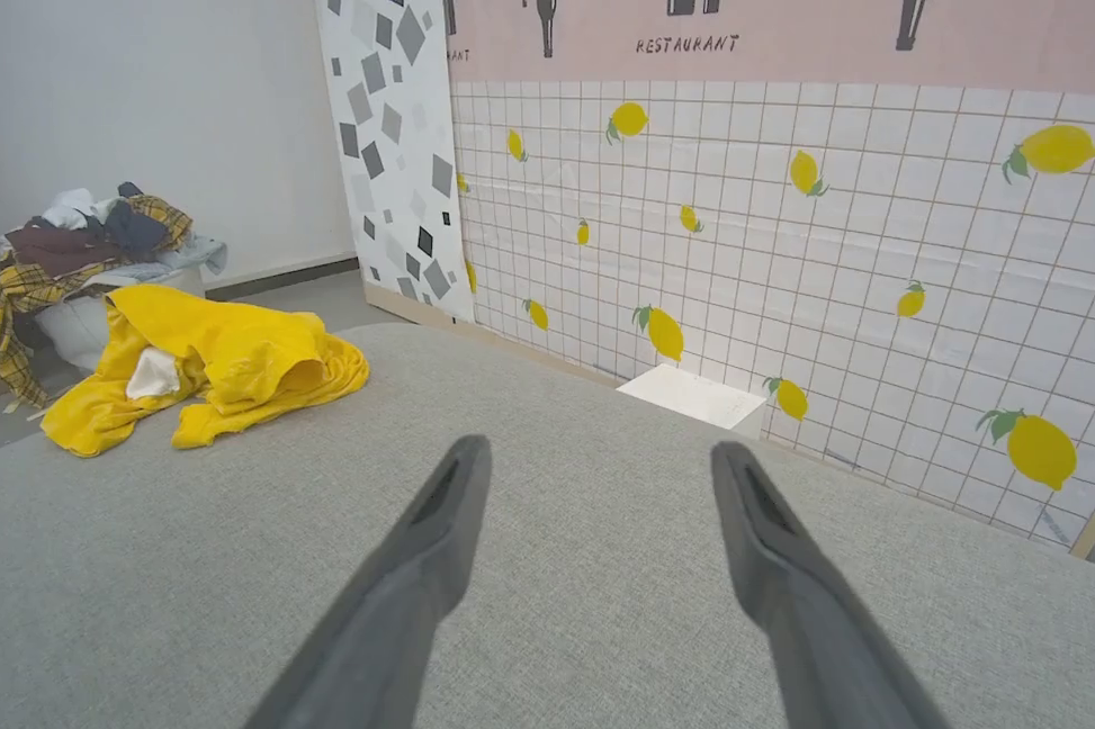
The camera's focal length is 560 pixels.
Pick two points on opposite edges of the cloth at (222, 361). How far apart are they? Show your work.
True span ≈ 22.4 cm
Endpoints: (96, 372), (358, 350)
Apparent span = √((358 − 96)² + (372 − 350)²) = 263 px
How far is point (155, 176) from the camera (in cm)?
152.0
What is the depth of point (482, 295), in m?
1.333
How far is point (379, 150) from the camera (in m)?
1.377
